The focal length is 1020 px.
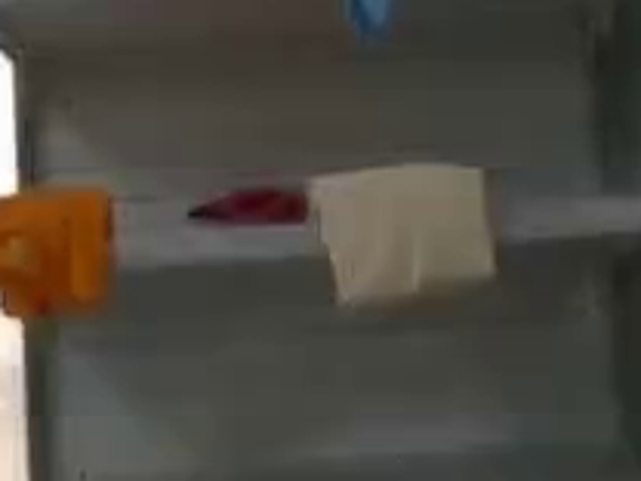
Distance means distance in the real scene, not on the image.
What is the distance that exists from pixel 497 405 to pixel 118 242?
2.097ft

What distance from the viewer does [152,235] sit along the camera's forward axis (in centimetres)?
126.3

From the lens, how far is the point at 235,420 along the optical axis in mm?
1572

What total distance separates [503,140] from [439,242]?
0.452 meters

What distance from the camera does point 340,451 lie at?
1556mm

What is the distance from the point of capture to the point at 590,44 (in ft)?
5.194

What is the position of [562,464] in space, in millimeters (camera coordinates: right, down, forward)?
(344, 317, 1418)

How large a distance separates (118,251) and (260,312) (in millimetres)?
369

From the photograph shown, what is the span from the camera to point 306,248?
4.053 ft

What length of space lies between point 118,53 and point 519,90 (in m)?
0.618

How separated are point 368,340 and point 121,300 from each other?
1.271 ft

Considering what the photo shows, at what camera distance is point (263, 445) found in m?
1.566

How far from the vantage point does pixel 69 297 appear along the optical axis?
1.213m

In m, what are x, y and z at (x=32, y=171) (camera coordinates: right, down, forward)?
(-0.455, -0.107, 1.656)

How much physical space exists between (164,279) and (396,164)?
1.313ft

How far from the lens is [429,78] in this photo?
1612 mm

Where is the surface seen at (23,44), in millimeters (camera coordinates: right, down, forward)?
(-432, -283, 1532)

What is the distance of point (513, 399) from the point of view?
154.0 cm
